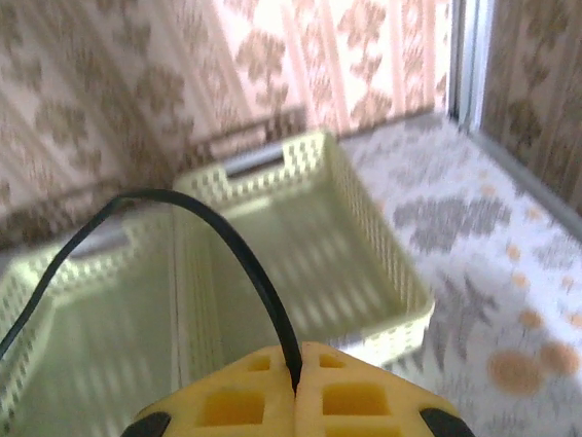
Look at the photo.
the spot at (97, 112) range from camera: 20.9 in
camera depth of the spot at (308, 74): 22.1 in
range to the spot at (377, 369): 3.0 in
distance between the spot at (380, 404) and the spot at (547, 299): 15.2 in
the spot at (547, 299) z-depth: 14.9 in
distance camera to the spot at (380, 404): 2.7 in
